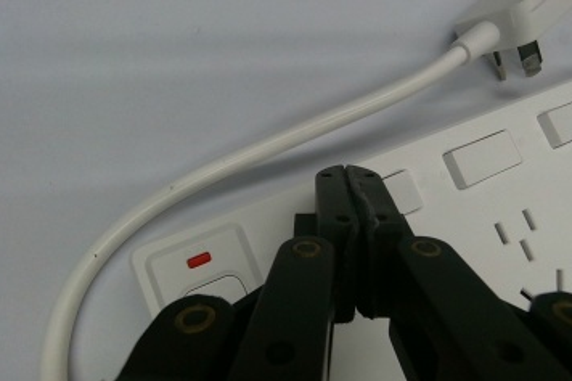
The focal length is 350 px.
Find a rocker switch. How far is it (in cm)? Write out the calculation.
Location: (405, 192)
Opposite edges: (394, 172), (413, 210)
Size in pixels = sqrt((413 - 394)**2 + (210 - 172)**2) = 42 px
True size ~ 1.4 cm
Distance from the camera = focal length * true size / size in pixels = 350 * 1.4 / 42 = 11.7 cm
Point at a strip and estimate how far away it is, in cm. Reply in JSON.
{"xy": [542, 193], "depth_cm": 12.6}
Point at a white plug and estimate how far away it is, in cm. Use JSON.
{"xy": [511, 16], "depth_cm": 13.0}
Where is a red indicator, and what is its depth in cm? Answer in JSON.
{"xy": [198, 259], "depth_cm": 10.0}
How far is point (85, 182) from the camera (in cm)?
12.3
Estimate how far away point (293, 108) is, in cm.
14.2
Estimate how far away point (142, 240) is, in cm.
12.3
